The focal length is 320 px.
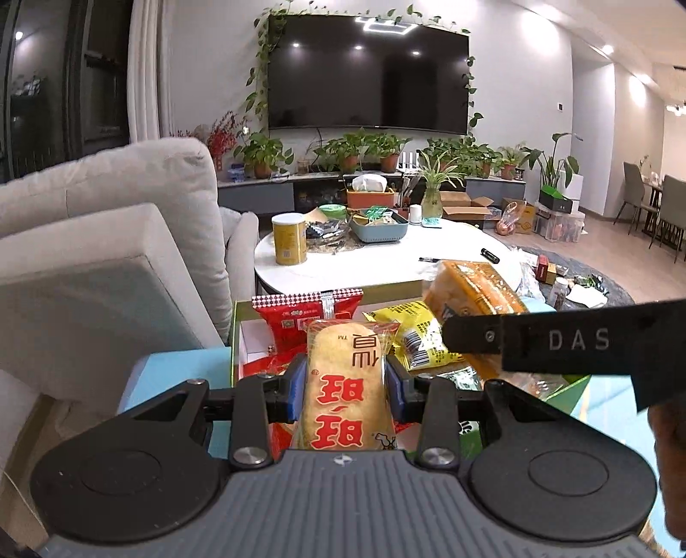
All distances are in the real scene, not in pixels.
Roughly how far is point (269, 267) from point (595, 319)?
771 mm

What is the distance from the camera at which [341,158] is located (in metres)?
2.13

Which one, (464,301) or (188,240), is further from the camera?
(188,240)

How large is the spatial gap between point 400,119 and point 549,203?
138.1 centimetres

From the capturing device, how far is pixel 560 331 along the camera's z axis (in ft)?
0.26

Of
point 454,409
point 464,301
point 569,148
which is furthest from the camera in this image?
point 569,148

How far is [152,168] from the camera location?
1.038 ft

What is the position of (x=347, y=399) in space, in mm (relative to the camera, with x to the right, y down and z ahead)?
(2, 45, 123)

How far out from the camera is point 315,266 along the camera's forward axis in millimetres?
790

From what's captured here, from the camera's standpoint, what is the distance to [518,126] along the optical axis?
2350 millimetres

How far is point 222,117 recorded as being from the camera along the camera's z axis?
1.94 metres

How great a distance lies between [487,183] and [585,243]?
1118 mm

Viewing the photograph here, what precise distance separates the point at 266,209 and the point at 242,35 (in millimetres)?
1350

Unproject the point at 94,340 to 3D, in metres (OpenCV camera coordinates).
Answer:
(-0.329, 0.070, 0.327)

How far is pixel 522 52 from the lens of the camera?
6.606 ft

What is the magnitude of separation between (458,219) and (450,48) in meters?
1.47

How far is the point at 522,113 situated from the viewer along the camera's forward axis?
2.30 meters

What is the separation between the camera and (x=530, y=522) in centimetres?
3.8

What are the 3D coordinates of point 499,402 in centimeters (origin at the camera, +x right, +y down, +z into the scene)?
(4.3, 3.2, 7.8)

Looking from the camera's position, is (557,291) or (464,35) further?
(464,35)

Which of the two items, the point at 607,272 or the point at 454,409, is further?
the point at 607,272

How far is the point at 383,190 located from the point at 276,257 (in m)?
0.55

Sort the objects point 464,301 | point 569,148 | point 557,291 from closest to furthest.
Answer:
point 464,301, point 557,291, point 569,148
